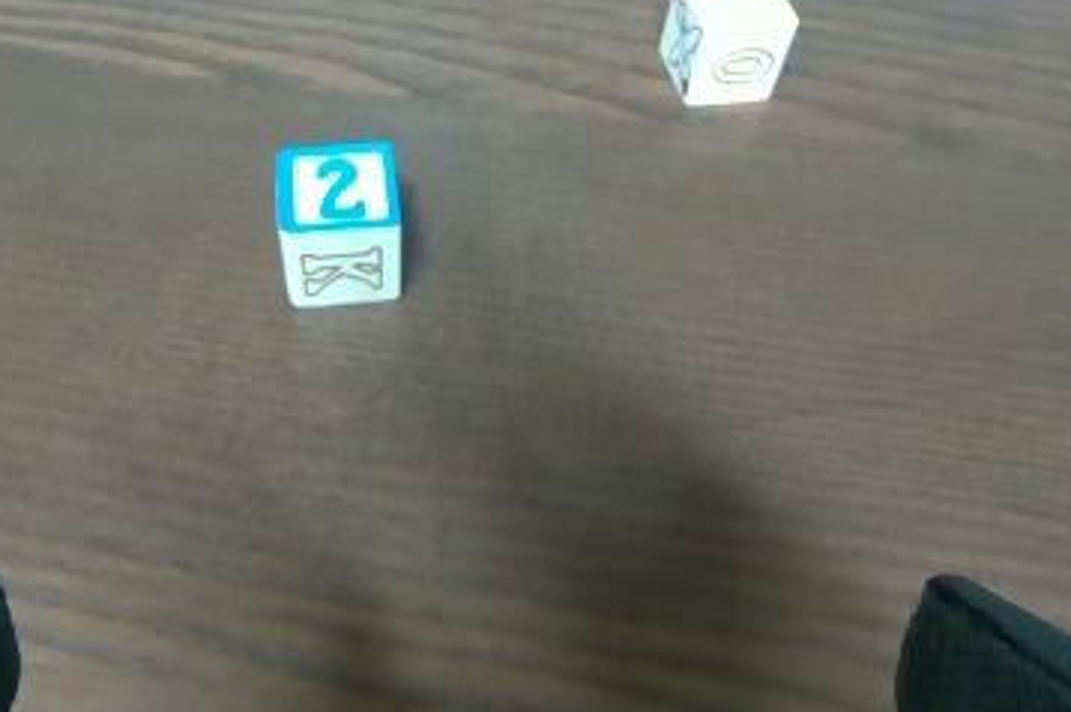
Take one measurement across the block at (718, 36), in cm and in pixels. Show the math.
Real span ≈ 4.0 cm
Edges: (662, 40), (793, 31)
Span in pixels = √((793 - 662)² + (40 - 31)²) = 131 px
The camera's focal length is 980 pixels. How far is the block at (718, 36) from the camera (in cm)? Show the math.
Distance = focal length · real span / span in pixels = 980 · 4.0 / 131 = 29.9 cm
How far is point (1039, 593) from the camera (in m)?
0.216
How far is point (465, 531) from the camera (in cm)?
22.1
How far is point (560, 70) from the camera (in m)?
0.319
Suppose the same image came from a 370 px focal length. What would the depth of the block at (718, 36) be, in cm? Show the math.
Distance = focal length · real span / span in pixels = 370 · 4.0 / 131 = 11.3 cm
